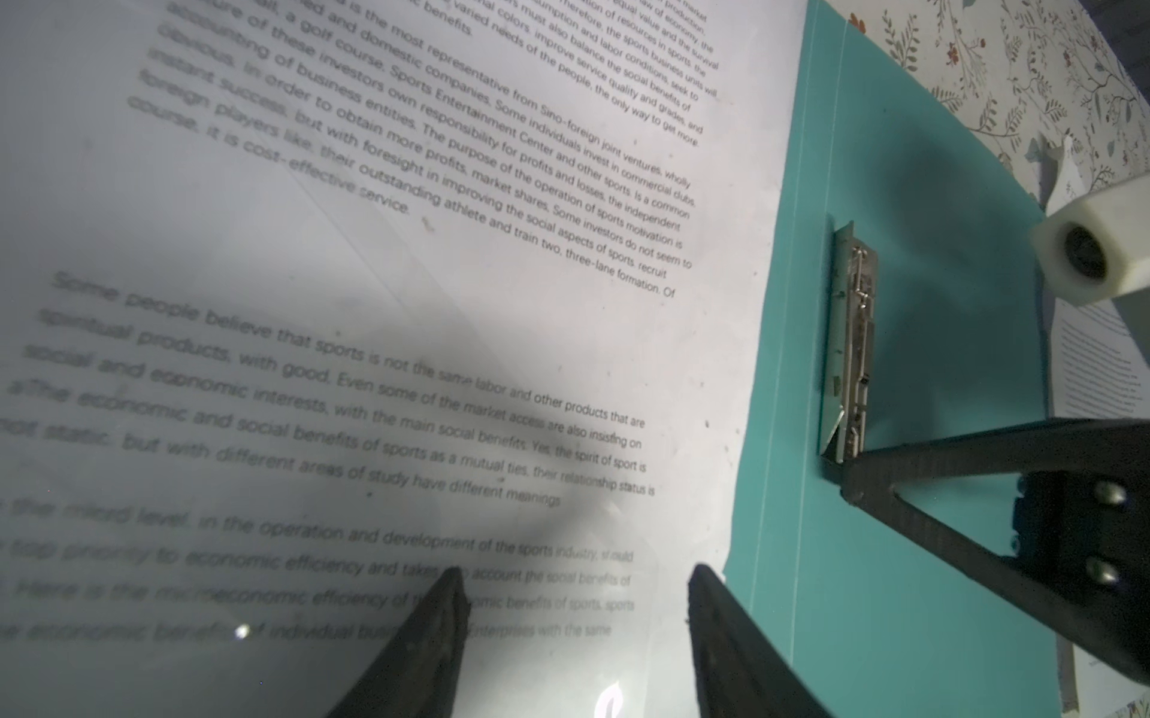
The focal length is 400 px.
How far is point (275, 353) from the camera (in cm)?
9.1
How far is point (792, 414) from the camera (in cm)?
16.0
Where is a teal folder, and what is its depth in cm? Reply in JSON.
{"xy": [892, 634], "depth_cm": 17.3}
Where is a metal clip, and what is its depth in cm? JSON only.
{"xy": [856, 260], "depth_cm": 17.6}
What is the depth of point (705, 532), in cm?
13.5
